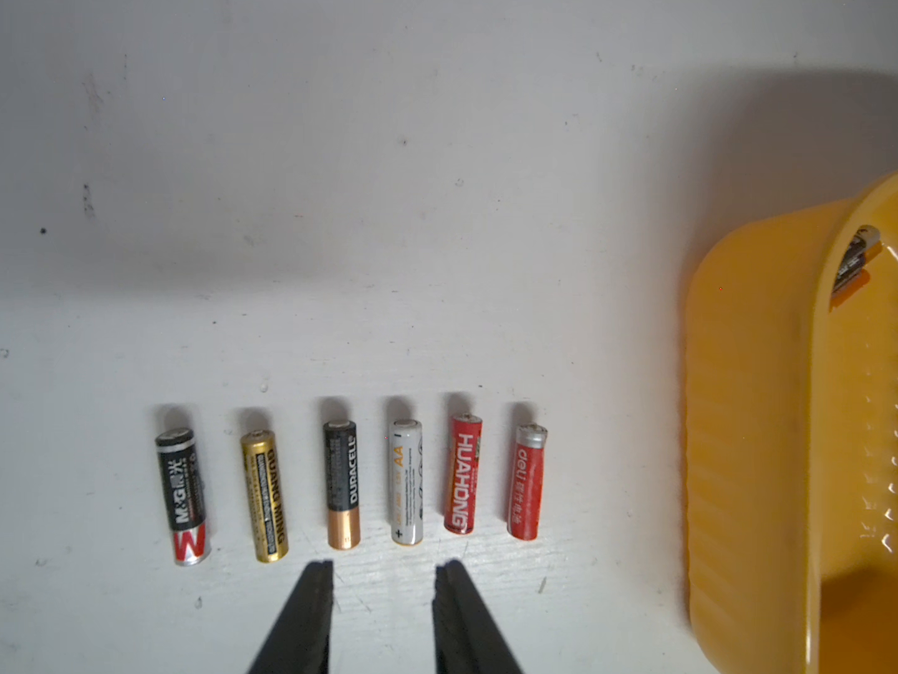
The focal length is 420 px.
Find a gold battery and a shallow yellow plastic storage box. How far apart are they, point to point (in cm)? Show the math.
Gold battery: at (257, 442), depth ~ 16.2 cm
Shallow yellow plastic storage box: at (839, 403), depth ~ 22.9 cm
Difference across the image ~ 29.8 cm
Depth difference = 22.9 - 16.2 = 6.7 cm
Distance = sqrt(difference across the image**2 + depth difference**2) = sqrt(29.8**2 + 6.7**2) = 30.5 cm
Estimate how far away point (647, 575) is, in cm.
21.7
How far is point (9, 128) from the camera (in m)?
0.147
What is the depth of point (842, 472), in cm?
23.4
